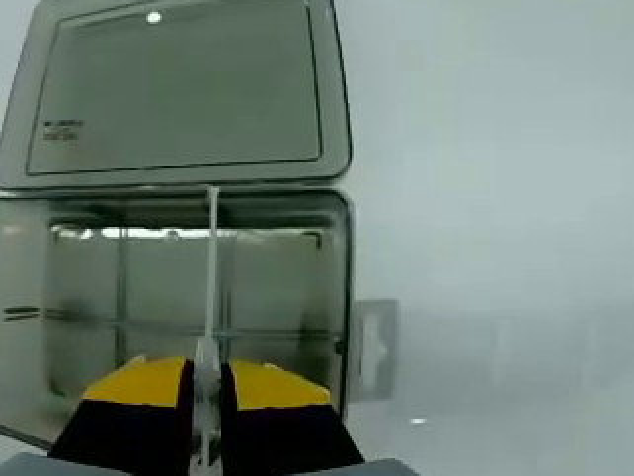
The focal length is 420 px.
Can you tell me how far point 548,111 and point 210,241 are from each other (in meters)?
0.183

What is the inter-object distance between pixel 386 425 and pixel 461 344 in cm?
4.9

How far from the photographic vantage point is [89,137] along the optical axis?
16.4 centimetres

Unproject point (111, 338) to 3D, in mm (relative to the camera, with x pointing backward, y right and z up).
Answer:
(-184, -97, -53)

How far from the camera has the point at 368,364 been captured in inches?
5.57

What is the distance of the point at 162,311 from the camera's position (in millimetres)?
185

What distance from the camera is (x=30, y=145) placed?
162 millimetres

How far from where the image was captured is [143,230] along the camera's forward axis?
0.611ft

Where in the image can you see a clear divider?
(210, 287)

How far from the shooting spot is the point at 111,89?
16.8cm

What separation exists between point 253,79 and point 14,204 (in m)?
0.124

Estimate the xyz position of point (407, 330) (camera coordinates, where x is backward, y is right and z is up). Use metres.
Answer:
(-0.184, 0.042, -0.042)

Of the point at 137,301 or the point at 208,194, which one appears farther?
the point at 137,301

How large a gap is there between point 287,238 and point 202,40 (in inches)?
3.91

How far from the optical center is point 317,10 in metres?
0.165

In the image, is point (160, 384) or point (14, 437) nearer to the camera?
point (160, 384)

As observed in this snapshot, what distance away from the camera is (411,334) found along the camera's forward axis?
0.604 ft

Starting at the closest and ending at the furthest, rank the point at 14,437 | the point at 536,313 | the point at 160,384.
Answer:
the point at 160,384, the point at 14,437, the point at 536,313
